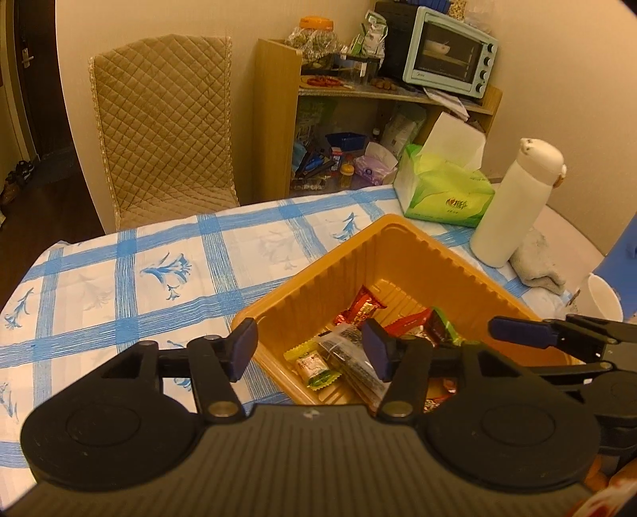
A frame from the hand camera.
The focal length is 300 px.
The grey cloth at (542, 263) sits 13.9 inches from the camera.
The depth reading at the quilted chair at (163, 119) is 30.1 inches.
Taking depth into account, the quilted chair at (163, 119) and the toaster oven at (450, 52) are 41.6 inches apart.
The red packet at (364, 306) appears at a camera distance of 11.1 inches.
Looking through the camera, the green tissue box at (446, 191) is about 15.3 inches away.
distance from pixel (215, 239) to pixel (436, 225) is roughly 12.6 inches
